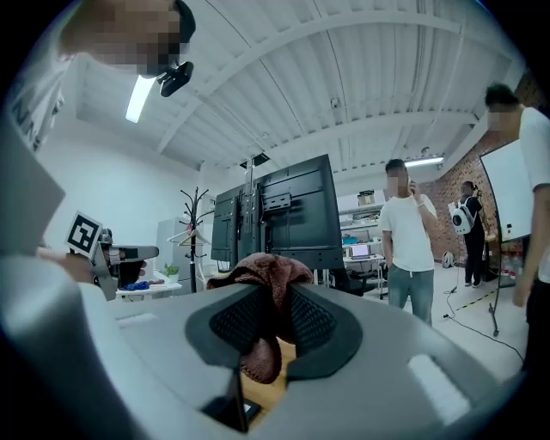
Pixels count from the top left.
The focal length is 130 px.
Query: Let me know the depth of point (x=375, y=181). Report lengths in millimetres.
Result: 2722 millimetres
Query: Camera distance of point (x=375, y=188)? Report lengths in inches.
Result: 106.8 inches
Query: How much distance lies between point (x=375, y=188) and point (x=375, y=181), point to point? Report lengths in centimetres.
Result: 17.8 centimetres
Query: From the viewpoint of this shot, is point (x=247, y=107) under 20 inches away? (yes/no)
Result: No
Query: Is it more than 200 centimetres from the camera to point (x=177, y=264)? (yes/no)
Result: No
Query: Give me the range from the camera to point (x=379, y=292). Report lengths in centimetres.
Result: 177.6 centimetres
